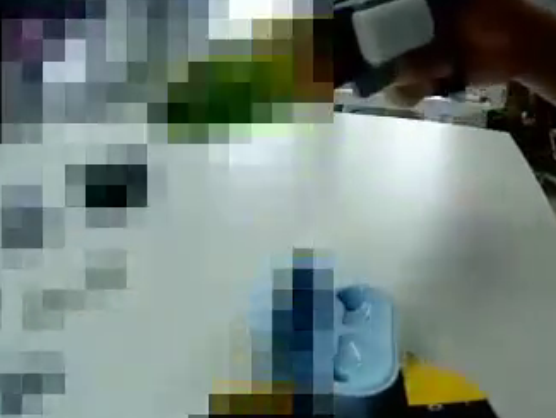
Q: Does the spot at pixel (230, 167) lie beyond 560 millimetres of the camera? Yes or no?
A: No.
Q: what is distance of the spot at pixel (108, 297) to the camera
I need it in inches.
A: 6.7
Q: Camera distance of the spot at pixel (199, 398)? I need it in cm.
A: 11.5
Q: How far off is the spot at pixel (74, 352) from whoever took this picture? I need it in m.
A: 0.131
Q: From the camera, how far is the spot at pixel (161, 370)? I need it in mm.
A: 127
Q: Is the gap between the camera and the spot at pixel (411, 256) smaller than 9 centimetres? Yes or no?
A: No.
